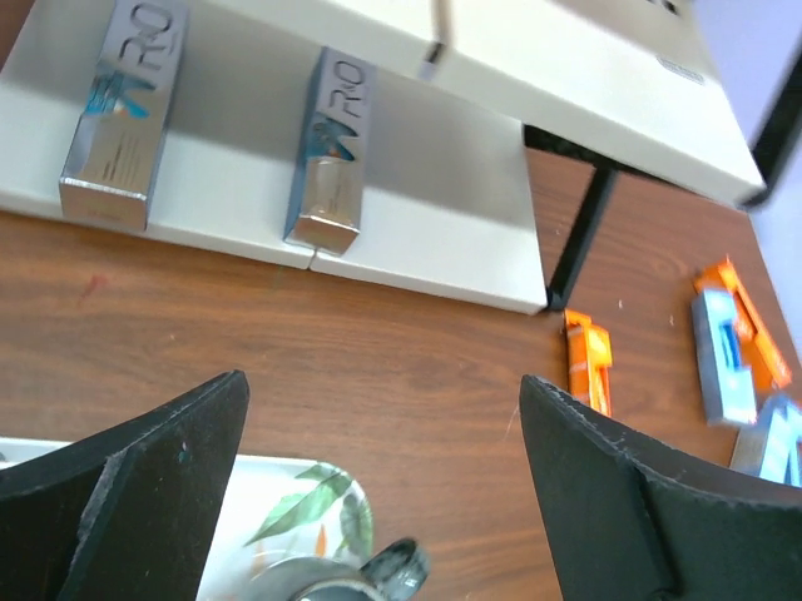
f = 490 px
### Which half of the photo should I crop off to keep the orange box located at (x=589, y=341), right or left?
Left.

### Which way should the orange box located at (x=589, y=341) slide to reach the nearer side edge of the photo, left or right?
Right.

